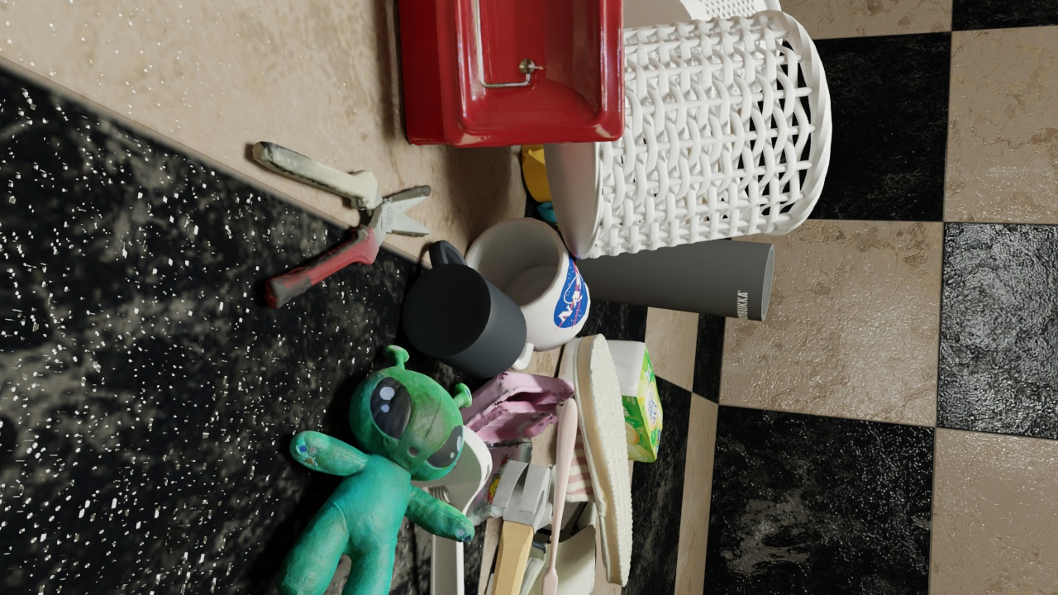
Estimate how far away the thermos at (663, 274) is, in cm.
84.0
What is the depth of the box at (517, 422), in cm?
70.9
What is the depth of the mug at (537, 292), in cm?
66.6
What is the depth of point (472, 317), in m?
0.549
